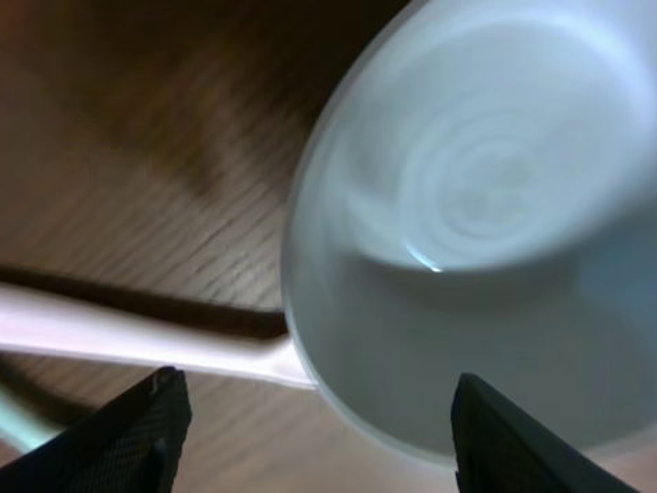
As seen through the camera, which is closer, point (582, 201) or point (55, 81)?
point (55, 81)

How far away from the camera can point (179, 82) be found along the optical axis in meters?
0.109

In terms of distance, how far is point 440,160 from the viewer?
0.406 feet

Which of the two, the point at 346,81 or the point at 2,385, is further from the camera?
the point at 2,385

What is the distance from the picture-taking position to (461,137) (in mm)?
122

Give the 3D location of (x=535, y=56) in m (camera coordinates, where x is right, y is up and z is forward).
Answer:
(0.053, 0.048, 0.114)

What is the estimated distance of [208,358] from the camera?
147mm

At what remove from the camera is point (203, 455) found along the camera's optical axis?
0.170m

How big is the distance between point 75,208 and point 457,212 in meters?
0.109

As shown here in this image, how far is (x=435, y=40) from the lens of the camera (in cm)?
10.9

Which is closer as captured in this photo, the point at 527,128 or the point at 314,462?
the point at 527,128

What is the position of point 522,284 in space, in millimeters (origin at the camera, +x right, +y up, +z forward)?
(61, -12, 143)

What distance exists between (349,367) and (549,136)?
0.085 m

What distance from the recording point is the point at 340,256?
12.5cm

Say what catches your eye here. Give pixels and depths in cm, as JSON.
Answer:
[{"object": "pink fork", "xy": [85, 329], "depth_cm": 13.8}, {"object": "pale bowl", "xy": [497, 204], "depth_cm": 13.1}]

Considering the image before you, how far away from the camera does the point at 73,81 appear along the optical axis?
10.7 centimetres

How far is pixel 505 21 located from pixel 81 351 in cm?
15.6

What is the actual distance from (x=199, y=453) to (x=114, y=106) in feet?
0.426
